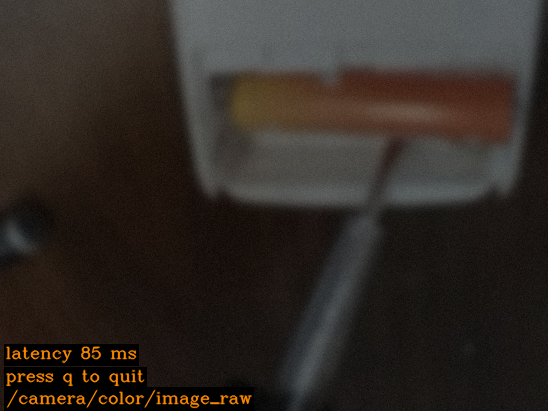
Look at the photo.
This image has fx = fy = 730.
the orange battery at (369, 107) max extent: 4.3 centimetres
